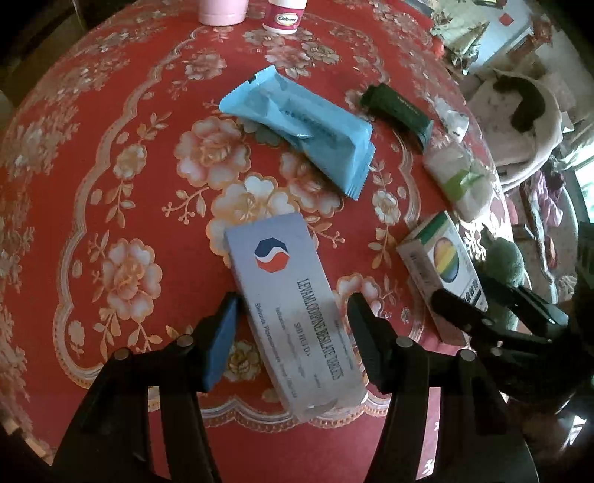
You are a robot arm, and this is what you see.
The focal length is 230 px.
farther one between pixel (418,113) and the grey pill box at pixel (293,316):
pixel (418,113)
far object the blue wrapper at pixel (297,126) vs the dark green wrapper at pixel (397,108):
the dark green wrapper
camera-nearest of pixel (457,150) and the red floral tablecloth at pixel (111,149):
the red floral tablecloth at pixel (111,149)
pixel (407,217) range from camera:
17.3 centimetres
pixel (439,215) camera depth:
15.1 centimetres
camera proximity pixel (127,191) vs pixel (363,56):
pixel (127,191)
